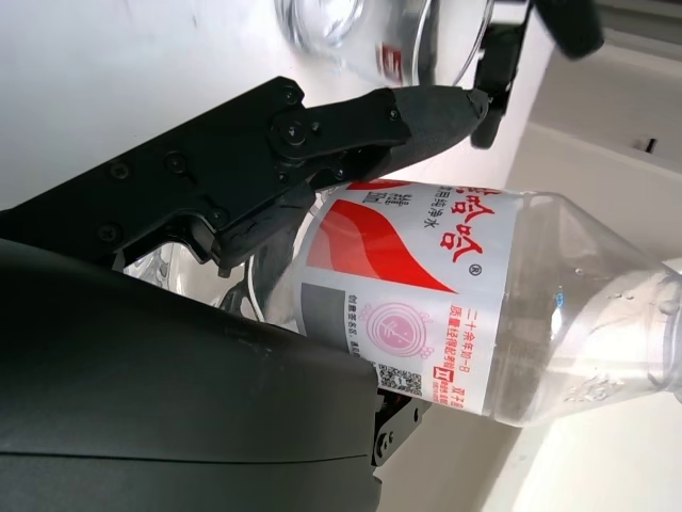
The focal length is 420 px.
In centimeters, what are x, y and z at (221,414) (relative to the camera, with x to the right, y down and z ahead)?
(-1.9, 2.3, 6.0)

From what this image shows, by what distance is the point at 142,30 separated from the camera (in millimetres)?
161

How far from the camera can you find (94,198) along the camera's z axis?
0.215ft

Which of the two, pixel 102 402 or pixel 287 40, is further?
pixel 287 40

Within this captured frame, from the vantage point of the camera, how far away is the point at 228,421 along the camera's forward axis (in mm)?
61

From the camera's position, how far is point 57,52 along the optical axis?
0.143 meters

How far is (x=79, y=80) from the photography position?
0.498 ft

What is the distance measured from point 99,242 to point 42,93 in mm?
118

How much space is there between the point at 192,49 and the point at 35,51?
59 mm

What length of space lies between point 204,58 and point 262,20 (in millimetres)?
37

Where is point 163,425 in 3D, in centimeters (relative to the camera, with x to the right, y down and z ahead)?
(-2.4, 2.2, 5.4)

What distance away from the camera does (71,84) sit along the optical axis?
0.494 feet

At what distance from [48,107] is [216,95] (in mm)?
72

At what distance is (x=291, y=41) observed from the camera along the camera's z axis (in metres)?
0.220

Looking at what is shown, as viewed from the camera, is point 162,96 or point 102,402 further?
point 162,96

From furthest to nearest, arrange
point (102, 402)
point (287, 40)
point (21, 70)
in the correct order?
1. point (287, 40)
2. point (21, 70)
3. point (102, 402)

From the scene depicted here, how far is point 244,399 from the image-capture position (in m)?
0.063
